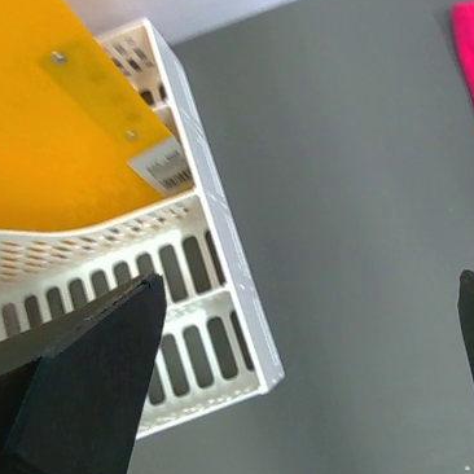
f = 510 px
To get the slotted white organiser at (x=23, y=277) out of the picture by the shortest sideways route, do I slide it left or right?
left

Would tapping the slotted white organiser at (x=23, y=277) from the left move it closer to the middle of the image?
yes

